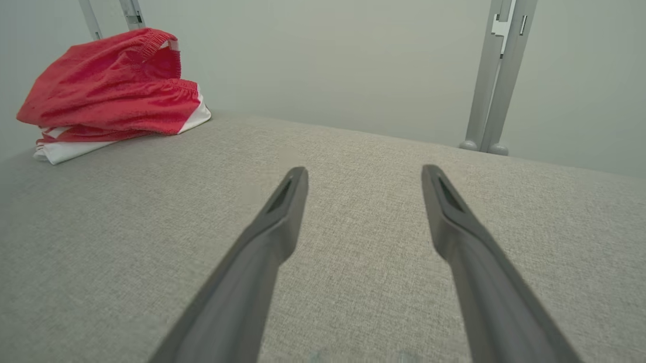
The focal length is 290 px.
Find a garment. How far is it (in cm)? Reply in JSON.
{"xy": [108, 87], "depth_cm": 35.6}
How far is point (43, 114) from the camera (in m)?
0.323
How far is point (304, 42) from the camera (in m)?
0.691
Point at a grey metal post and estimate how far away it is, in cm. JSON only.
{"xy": [508, 58], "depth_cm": 55.5}
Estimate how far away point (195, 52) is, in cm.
83.4
